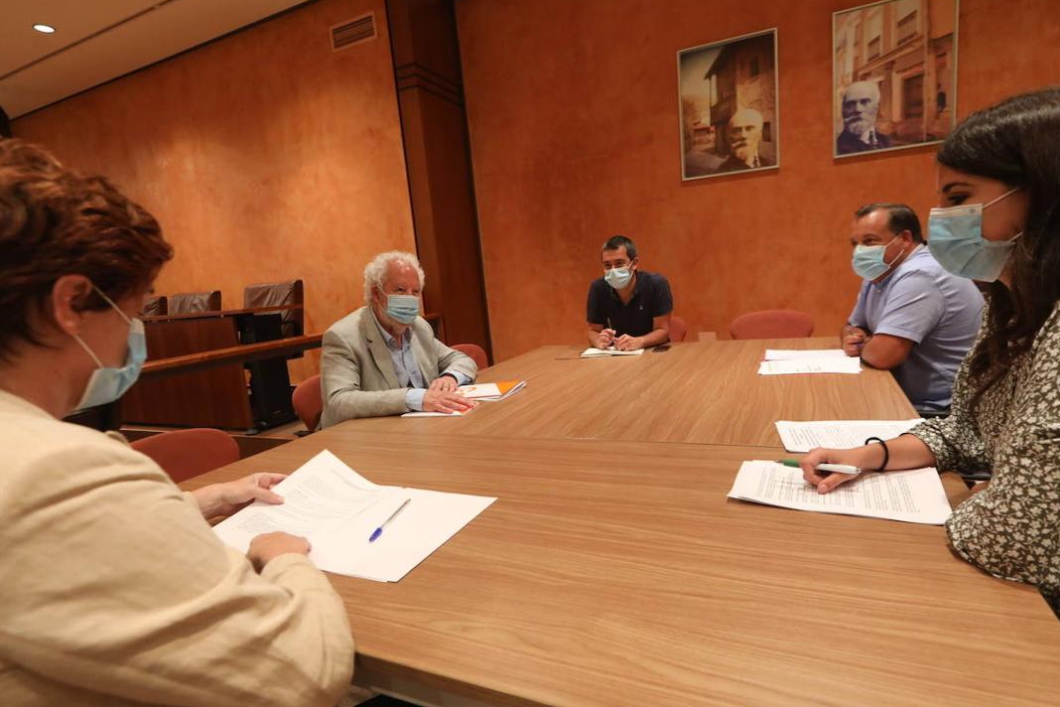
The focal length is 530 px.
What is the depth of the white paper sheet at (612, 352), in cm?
266.2
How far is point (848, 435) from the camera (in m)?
1.238
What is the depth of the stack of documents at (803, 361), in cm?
202.0
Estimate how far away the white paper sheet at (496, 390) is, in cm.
199.1
